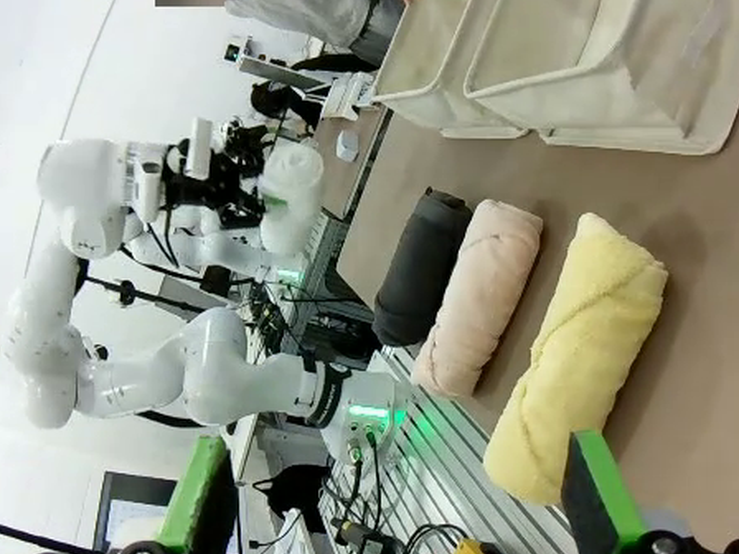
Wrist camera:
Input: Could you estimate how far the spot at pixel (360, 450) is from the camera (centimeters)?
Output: It's about 110 cm away.
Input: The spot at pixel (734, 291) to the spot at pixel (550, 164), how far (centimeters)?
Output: Around 31 cm, point to point.
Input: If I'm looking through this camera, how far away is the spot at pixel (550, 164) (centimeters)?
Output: About 65 cm.
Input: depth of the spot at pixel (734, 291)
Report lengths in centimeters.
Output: Estimated at 37 cm.
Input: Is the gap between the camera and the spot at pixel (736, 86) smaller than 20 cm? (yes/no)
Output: No
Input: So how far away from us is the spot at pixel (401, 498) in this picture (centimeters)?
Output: Roughly 100 cm from the viewpoint.
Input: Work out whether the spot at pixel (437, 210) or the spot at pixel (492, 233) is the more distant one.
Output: My answer is the spot at pixel (437, 210).
